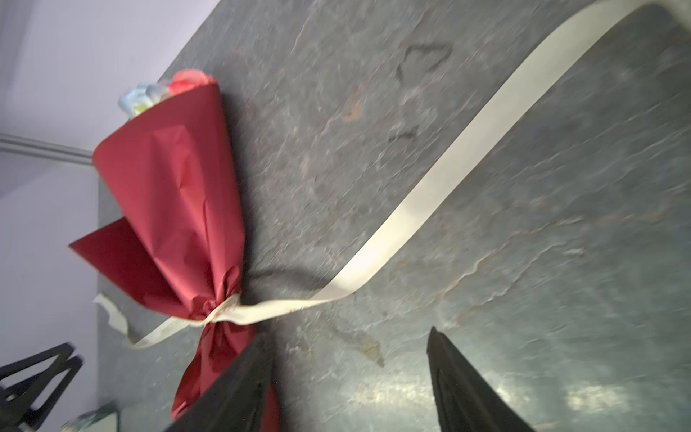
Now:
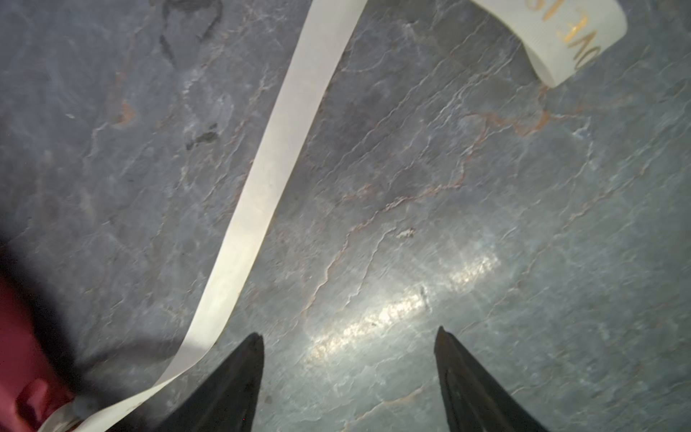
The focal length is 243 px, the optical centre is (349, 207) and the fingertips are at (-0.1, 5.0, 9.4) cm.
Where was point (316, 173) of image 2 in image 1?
[493, 178]
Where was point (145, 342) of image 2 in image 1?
[302, 273]
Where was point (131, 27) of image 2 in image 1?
[380, 59]
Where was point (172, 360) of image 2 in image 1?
[317, 293]
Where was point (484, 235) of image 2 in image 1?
[683, 281]
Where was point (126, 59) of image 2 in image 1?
[369, 78]
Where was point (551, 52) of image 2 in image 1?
out of view
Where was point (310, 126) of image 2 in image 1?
[499, 139]
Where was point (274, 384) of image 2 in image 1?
[391, 349]
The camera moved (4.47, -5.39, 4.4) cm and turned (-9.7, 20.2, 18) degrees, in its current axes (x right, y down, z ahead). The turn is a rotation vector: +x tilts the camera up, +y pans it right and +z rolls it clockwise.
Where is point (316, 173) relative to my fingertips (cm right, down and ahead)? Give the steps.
Same point in image 1: (493, 178)
Lens distortion: small
Corrected for the turn = (493, 178) rotated by (9.7, -20.2, -18) degrees = (378, 114)
Shift in x = 378 − 316 = 62 px
Pixels from centre = 378 − 349 = 29 px
Depth = (focal length × move right − pixels from centre × move ahead) ÷ shift = (243 × 4.47 − 29 × 4.4) ÷ 62 = (1086.21 − 127.6) ÷ 62 = 958.61 ÷ 62 = 15.5 cm
Right of the camera ≈ -2.1 cm
Down from the camera ≈ -2.0 cm
From the fingertips = (right, down, depth) − fingertips = (-2.1, -2.0, 15.5) − (-0.1, 5.0, 9.4) = (-2.0, -7.0, 6.1) cm
If I closed now, would that point be between the fingertips? no
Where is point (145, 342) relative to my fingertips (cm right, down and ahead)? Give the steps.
Same point in image 1: (302, 273)
Lens distortion: small
Corrected for the turn = (302, 273) rotated by (9.7, -20.2, -18) degrees = (227, 262)
Shift in x = 227 − 145 = 82 px
Pixels from centre = 227 − 349 = -122 px
Depth = (focal length × move right − pixels from centre × move ahead) ÷ shift = (243 × 4.47 − (-122) × 4.4) ÷ 82 = (1086.21 − (-536.8)) ÷ 82 = 1623.01 ÷ 82 = 19.8 cm
Right of the camera ≈ -16.6 cm
Down from the camera ≈ 10.3 cm
From the fingertips = (right, down, depth) − fingertips = (-16.6, 10.3, 19.8) − (-0.1, 5.0, 9.4) = (-16.5, 5.3, 10.4) cm
If I closed now, would that point be between the fingertips? no
